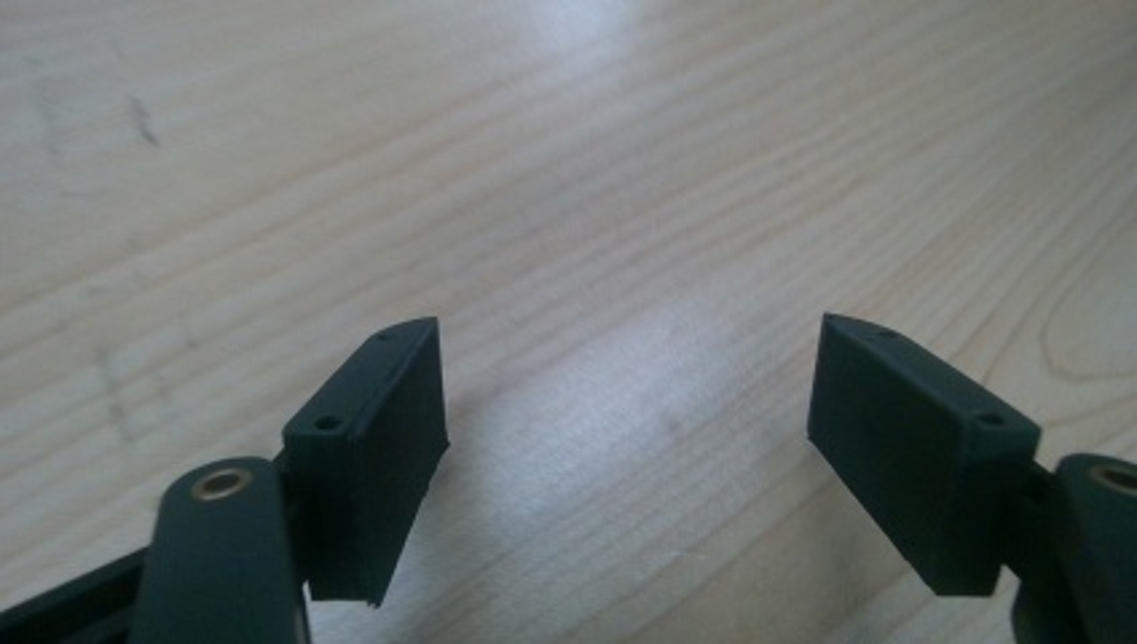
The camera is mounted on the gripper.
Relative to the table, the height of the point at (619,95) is 0.000 m.
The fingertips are 0.025 m off the table.
